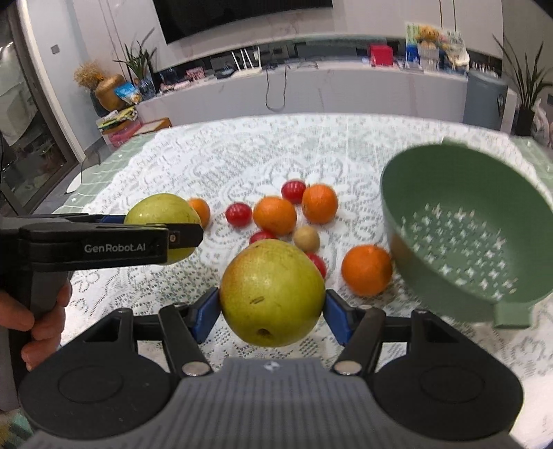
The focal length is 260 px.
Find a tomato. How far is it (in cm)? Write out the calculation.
Pixel: (238, 212)
Endpoints: (238, 202), (238, 227)
Size in pixels = 227 − 202 = 25 px
Physical size ≈ 2.9 cm
Depth = focal length × physical size / size in pixels = 260 × 2.9 / 25 = 30.2 cm
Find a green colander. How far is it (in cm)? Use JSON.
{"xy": [469, 228], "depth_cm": 23.9}
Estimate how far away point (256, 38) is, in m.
1.393
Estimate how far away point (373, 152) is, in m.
0.377
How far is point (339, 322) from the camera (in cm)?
10.2
